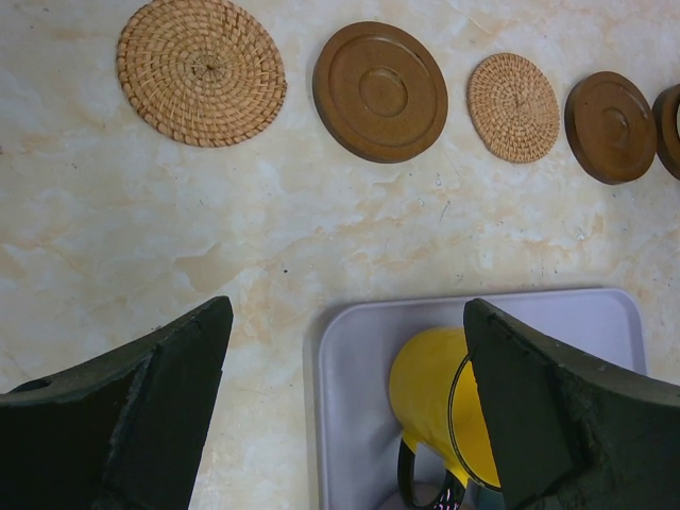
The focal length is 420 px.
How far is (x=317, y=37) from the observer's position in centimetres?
31.1

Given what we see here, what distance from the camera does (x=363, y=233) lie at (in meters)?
0.31

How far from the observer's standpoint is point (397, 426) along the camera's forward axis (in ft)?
0.97

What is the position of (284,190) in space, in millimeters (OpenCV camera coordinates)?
(-43, -45, 290)

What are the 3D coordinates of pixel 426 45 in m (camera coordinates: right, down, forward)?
(0.068, -0.176, 0.344)

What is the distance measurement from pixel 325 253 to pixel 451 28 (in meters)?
0.23

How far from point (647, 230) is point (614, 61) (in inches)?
6.91

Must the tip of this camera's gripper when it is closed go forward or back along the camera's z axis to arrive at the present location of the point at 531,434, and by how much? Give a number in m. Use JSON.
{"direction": "back", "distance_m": 0.055}

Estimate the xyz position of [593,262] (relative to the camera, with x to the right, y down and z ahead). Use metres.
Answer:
(0.229, 0.007, 0.380)

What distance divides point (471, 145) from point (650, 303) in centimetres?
24.2

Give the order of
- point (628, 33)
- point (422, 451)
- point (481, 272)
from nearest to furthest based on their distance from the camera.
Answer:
point (422, 451)
point (481, 272)
point (628, 33)

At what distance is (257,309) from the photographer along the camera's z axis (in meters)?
0.28

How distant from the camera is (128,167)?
0.847ft

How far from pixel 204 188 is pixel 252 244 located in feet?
0.16

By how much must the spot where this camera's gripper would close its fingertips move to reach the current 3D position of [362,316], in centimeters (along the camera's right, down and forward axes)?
(1.1, 2.4, 14.6)

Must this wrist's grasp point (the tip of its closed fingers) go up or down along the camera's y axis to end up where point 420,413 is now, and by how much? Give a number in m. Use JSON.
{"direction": "down", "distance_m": 0.076}

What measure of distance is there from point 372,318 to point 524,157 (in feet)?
0.65

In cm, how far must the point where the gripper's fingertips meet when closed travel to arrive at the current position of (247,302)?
14.1

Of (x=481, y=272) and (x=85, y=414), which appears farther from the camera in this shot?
(x=481, y=272)

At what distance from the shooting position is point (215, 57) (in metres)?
0.28

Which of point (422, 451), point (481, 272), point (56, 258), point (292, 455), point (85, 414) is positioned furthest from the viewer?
point (481, 272)

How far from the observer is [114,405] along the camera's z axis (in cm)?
7.7

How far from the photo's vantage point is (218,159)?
277 mm

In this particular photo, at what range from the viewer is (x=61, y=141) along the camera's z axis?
24.7 centimetres

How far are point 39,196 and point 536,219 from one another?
1.204 feet

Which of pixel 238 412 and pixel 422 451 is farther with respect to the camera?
pixel 422 451

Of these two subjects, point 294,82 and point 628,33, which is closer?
point 294,82
